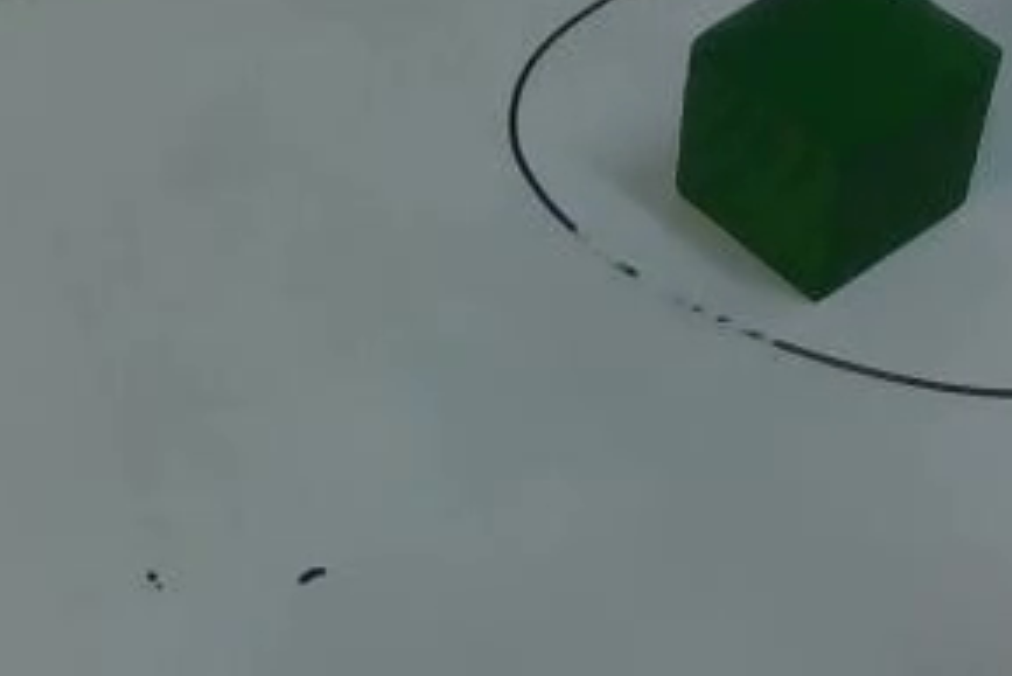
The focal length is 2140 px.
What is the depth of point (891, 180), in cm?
48.6
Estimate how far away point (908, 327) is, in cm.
50.0
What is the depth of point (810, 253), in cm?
49.4
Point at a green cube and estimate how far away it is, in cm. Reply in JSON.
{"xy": [835, 99], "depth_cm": 47.3}
